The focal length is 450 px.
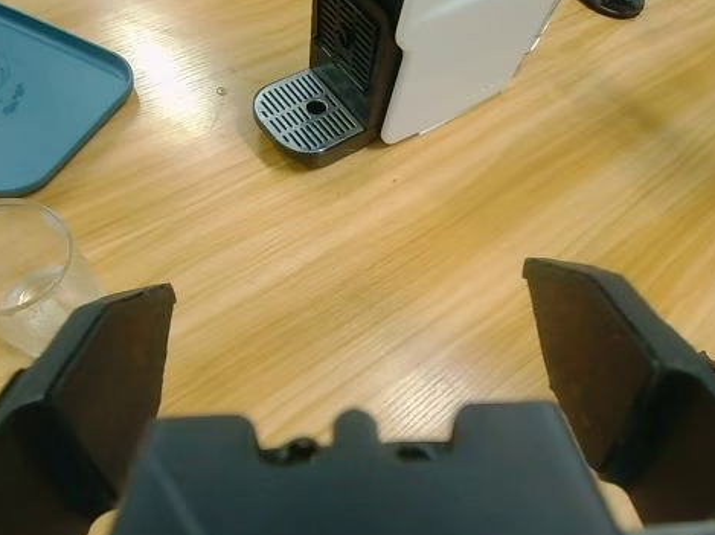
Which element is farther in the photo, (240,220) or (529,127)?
(529,127)

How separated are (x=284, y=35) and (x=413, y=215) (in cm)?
24.1

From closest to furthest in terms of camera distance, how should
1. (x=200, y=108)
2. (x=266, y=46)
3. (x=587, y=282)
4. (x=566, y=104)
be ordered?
(x=587, y=282) < (x=200, y=108) < (x=266, y=46) < (x=566, y=104)

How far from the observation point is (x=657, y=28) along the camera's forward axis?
0.642 m

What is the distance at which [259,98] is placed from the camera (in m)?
0.411

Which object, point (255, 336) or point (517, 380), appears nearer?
point (255, 336)

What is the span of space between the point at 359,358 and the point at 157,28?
1.247 ft

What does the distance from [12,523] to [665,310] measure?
0.485 m

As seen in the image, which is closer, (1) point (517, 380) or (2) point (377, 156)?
(1) point (517, 380)

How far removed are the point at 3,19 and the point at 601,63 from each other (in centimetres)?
63.4

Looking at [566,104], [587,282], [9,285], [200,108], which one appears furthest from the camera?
[566,104]

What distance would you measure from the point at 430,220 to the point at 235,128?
194 millimetres

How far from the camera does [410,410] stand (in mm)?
327

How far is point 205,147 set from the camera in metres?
0.405

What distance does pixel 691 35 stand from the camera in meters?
0.651

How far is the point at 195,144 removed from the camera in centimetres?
40.4

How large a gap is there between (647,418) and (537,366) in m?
0.307

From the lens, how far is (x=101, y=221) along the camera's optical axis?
351mm

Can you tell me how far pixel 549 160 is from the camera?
0.480 meters

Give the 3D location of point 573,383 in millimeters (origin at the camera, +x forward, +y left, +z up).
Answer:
(99, -48, -26)

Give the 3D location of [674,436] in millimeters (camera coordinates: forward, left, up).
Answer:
(76, -54, -29)

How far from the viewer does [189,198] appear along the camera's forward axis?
0.378 metres

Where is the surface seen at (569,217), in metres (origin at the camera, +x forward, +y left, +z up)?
(0.449, -0.203, 0.047)
